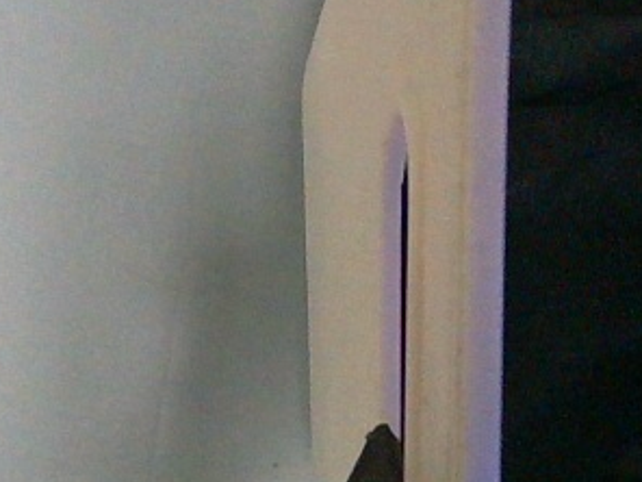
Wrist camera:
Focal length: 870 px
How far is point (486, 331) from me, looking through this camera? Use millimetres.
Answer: Depth: 67 mm.
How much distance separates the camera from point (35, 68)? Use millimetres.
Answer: Maybe 358 mm.
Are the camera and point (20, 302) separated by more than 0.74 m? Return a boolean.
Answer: false
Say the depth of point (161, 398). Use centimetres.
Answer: It's 34.5 cm away.
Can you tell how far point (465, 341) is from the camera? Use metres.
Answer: Looks like 0.068 m.
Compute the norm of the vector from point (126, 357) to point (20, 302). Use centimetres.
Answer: Roughly 4.8 cm.
